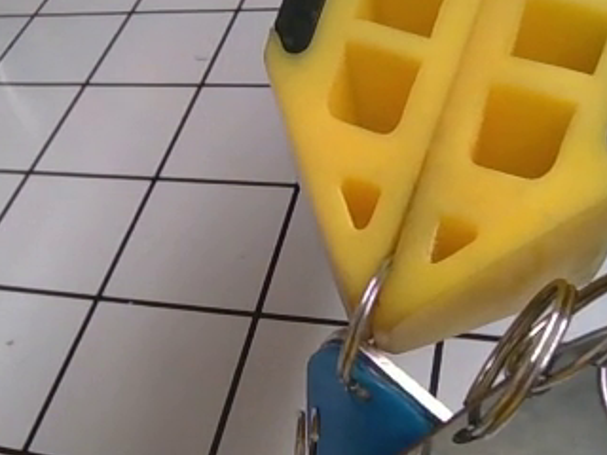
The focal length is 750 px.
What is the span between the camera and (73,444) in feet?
1.236

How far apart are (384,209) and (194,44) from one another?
538 mm

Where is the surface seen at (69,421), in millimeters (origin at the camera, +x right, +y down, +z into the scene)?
(-122, 102, 387)

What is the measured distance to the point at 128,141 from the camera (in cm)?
53.4

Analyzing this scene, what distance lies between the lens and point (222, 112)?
538 millimetres

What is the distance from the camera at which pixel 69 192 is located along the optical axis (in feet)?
1.665

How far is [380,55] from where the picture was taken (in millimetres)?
97

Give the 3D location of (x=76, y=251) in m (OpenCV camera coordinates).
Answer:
(-0.143, 0.015, 0.468)

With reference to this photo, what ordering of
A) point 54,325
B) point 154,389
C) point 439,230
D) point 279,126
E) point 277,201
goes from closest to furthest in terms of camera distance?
point 439,230 → point 154,389 → point 54,325 → point 277,201 → point 279,126

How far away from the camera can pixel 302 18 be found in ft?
0.328

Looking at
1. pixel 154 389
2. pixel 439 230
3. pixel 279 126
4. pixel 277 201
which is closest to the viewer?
pixel 439 230

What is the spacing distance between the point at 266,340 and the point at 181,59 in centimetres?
28.1

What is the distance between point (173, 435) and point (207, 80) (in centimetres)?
29.1

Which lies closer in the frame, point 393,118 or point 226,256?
point 393,118

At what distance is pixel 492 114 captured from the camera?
95 mm

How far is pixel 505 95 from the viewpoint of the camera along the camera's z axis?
9.2 cm

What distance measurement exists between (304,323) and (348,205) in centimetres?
31.2

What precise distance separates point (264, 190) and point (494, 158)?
0.381 meters

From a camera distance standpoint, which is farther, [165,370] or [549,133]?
[165,370]

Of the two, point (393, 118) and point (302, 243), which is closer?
point (393, 118)

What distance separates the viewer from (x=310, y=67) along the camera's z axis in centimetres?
9.9

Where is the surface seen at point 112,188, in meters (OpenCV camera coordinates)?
(-0.129, -0.026, 0.503)

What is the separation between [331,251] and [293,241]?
349 mm
